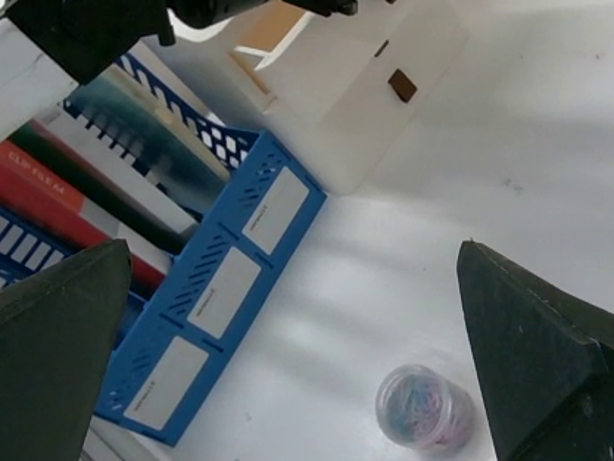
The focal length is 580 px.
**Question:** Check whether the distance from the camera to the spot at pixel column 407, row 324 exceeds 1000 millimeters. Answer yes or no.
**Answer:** No.

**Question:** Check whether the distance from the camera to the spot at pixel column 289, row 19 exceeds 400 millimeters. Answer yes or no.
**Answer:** Yes.

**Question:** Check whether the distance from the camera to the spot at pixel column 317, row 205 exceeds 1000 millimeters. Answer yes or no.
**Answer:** No.

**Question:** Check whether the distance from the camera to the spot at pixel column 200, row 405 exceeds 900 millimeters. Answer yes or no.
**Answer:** No.

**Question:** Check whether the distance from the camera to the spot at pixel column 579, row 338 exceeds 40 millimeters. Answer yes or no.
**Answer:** Yes.

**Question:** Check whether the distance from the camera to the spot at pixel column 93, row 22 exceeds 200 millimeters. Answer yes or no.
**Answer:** Yes.

